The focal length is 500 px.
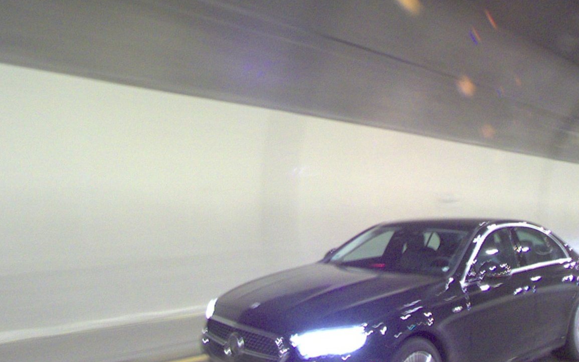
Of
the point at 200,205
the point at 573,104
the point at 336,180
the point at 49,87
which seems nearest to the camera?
the point at 49,87

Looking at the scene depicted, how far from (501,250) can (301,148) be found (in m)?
4.44

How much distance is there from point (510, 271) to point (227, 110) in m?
4.81

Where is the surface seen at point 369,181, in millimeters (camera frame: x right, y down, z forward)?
(1557, 23, 9696)

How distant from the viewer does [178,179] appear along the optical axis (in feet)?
23.4

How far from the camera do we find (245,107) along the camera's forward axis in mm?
7688

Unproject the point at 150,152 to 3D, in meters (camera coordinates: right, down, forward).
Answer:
(-1.89, -0.36, 6.84)

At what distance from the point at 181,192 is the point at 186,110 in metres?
1.12

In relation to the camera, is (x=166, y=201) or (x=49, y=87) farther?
(x=166, y=201)

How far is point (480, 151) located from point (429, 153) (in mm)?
2044

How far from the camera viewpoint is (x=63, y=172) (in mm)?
6178

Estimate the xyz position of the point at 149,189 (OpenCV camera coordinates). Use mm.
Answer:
(-1924, 118, 6867)

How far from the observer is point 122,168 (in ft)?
21.8

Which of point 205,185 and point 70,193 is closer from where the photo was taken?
point 70,193

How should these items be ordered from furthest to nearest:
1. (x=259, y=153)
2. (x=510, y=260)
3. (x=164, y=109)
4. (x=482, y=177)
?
(x=482, y=177), (x=259, y=153), (x=164, y=109), (x=510, y=260)

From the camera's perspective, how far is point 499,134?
40.1ft

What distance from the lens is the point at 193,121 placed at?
721cm

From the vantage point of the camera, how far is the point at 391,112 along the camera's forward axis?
9629mm

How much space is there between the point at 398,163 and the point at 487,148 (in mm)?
3195

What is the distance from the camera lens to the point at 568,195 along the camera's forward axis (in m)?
15.6

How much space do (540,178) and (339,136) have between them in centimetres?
824

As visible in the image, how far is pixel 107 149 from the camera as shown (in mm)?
6509

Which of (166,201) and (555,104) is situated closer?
(166,201)
